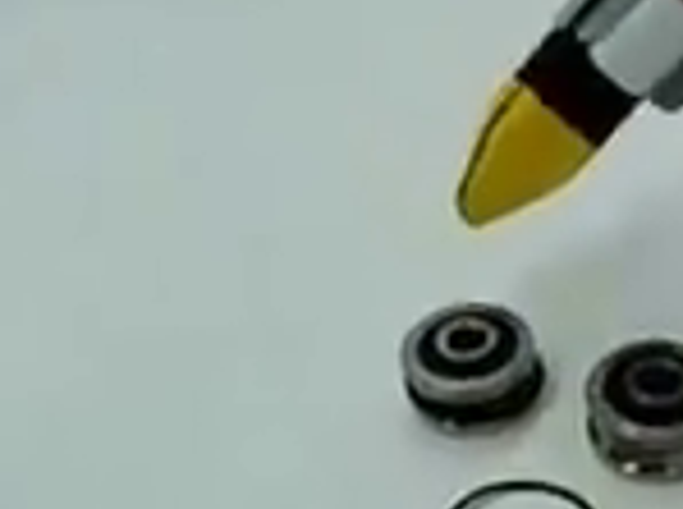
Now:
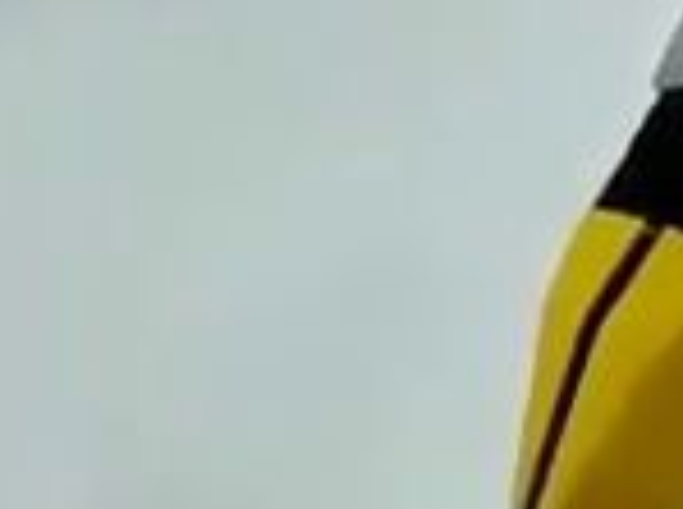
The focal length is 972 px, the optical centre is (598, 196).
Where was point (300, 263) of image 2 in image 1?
[383, 168]
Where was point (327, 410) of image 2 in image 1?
[391, 242]
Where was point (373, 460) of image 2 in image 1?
[413, 266]
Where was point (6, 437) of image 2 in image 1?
[205, 253]
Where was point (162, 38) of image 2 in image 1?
[295, 18]
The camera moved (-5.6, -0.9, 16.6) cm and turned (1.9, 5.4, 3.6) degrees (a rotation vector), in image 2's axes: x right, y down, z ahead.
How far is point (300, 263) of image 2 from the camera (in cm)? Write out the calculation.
Match in image 1: (383, 168)
Lens distortion: too large to triangulate
Depth by eye ≈ 24.2 cm
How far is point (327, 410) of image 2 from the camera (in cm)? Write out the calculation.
Match in image 1: (391, 242)
Lens distortion: too large to triangulate
Depth by eye ≈ 19.5 cm
